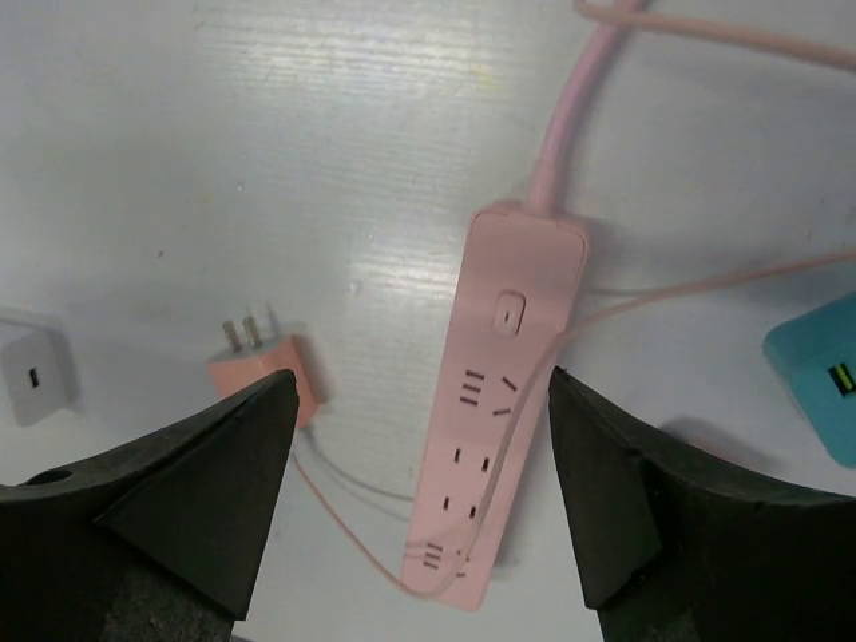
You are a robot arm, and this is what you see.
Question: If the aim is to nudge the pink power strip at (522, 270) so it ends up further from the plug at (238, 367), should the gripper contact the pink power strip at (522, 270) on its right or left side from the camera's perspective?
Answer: left

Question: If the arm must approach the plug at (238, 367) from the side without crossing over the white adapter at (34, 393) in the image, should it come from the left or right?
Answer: right

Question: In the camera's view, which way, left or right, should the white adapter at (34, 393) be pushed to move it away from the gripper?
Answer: left

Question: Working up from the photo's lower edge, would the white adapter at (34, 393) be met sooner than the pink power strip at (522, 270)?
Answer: yes

